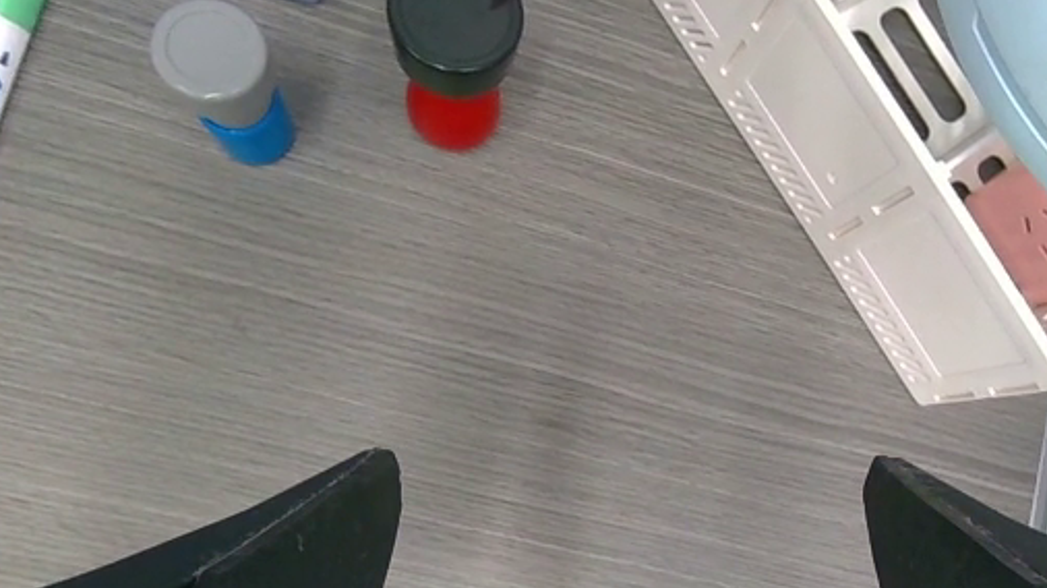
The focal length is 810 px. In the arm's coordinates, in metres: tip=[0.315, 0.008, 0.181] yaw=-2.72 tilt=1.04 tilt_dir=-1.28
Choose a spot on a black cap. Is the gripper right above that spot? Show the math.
Black cap: at (454, 1)
Spot straight below the gripper: (540, 481)
Gap right in the image: about -0.037 m
Gap up in the image: about 0.144 m
Image right, in the arm's axes = (cos(yaw), sin(yaw)) = (cos(-2.72), sin(-2.72)) = (-0.912, -0.409)
Image up, in the arm's axes = (-sin(yaw), cos(yaw)) = (0.409, -0.912)
Move = gap right * image right + gap up * image up = -0.037 * (-0.912, -0.409) + 0.144 * (0.409, -0.912) = (0.093, -0.116) m
Target = tip + move = (0.315, 0.008) + (0.093, -0.116) = (0.408, -0.108) m
Distance to move = sqrt(0.093^2 + (-0.116)^2) = 0.149 m
Lined up (within 0.02 m)? 0.149 >= 0.02, so no
